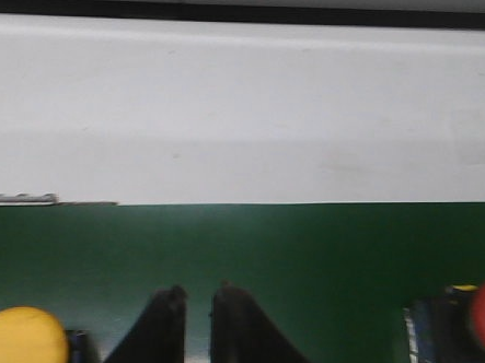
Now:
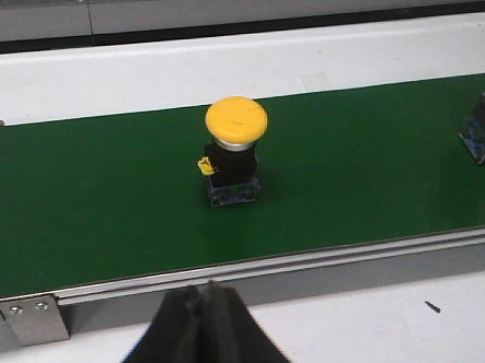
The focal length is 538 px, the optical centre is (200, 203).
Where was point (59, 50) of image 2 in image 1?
[133, 22]
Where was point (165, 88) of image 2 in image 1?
[268, 106]
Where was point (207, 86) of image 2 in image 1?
[324, 112]
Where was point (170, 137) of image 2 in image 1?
[283, 255]
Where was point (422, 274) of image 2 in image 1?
out of view
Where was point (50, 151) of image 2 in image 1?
[119, 258]
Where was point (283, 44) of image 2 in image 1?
[434, 52]
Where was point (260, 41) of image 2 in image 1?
[403, 42]
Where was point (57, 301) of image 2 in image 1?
out of view
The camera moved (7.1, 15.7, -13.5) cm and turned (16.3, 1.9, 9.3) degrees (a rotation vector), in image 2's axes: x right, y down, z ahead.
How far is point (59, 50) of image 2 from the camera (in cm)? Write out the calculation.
In image 1: (133, 22)
Lens distortion: small
Without the rotation = (133, 22) rotated by (-16.3, -1.9, -9.3) degrees = (103, 194)
Shift in y = 194 - 50 = 144 px
Pixels from centre = 194 - 203 = -9 px
Depth = (focal length · move down - pixels from centre · move ahead) / shift = (538 · 15.7 - (-9) · (-13.5)) / 144 = (8446.6 - 121.5) / 144 = 8325.1 / 144 = 57.8 cm
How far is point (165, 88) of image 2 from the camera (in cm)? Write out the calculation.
In image 1: (268, 106)
Lens distortion: small
Without the rotation = (268, 106) rotated by (-16.3, -1.9, -9.3) degrees = (245, 252)
Shift in y = 252 - 88 = 164 px
Pixels from centre = 252 - 203 = 49 px
Depth = (focal length · move down - pixels from centre · move ahead) / shift = (538 · 15.7 - 49 · (-13.5)) / 164 = (8446.6 - (-661.5)) / 164 = 9108.1 / 164 = 55.5 cm
